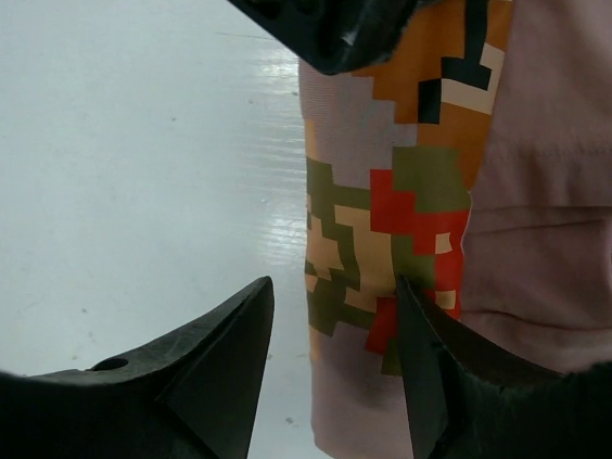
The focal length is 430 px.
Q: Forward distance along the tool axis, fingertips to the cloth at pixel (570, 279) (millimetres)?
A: 7
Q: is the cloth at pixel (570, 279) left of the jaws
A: No
